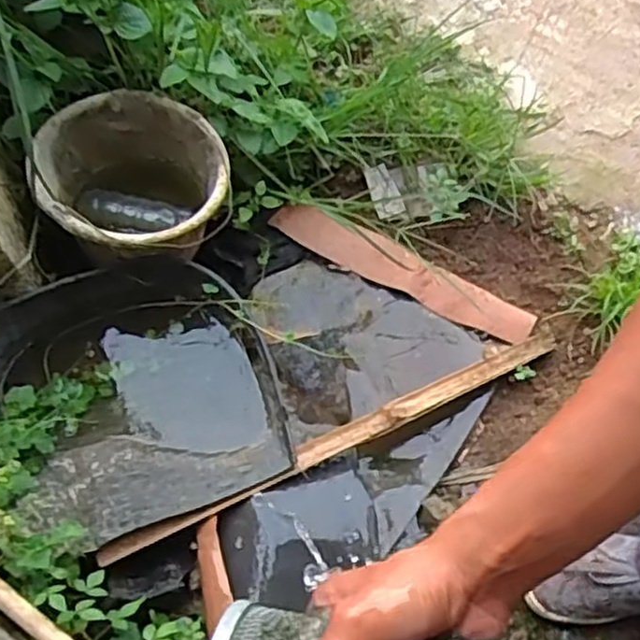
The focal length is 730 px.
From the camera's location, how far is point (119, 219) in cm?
115.5

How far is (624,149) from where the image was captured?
138.9cm

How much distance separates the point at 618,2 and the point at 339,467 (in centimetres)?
126.0

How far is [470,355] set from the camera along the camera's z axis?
46.62 inches

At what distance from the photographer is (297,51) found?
1.33 metres

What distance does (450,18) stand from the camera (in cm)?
154.6

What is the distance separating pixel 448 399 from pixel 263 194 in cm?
45.5

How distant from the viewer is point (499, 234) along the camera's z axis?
1292mm

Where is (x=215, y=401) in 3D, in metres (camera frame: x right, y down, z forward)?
(-0.154, 0.119, 1.088)

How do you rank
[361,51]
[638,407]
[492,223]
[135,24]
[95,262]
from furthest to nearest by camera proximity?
1. [361,51]
2. [492,223]
3. [95,262]
4. [135,24]
5. [638,407]

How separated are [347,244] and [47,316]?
484 millimetres

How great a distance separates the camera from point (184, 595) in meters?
0.97

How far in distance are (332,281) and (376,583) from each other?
2.866ft

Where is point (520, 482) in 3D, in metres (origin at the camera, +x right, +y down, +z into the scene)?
(0.101, 0.082, 0.366)

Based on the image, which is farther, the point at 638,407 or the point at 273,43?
the point at 273,43

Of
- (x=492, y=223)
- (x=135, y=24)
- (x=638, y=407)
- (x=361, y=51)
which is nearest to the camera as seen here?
(x=638, y=407)

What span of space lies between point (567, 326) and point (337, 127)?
51.8 centimetres

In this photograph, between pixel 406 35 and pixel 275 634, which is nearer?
pixel 275 634

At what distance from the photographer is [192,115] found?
3.626 ft

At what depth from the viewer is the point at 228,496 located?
96.6 centimetres

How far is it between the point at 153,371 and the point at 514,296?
2.005 feet

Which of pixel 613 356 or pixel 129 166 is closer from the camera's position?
pixel 613 356

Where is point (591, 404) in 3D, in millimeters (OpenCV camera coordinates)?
(136, 42, 359)
